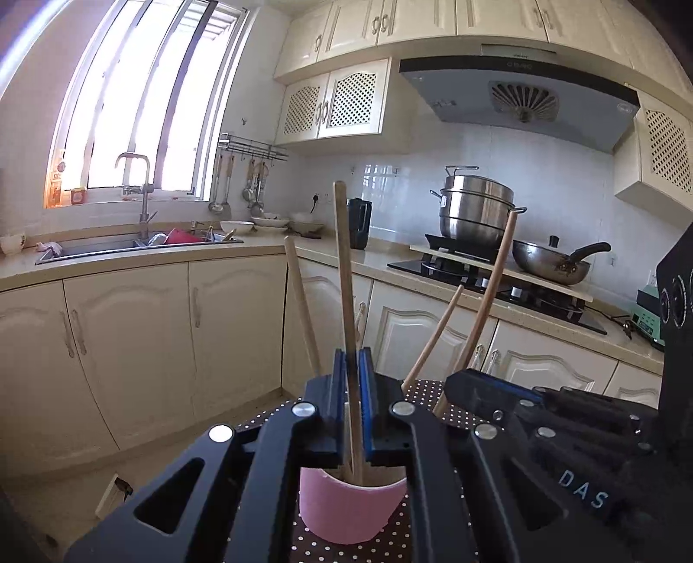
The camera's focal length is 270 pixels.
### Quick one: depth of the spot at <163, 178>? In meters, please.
That's 1.071 m.

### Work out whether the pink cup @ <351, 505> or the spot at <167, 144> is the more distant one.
The more distant is the spot at <167, 144>.

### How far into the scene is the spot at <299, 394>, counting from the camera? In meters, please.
Around 1.197 m.

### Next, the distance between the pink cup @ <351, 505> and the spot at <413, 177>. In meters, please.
Around 1.442 m.

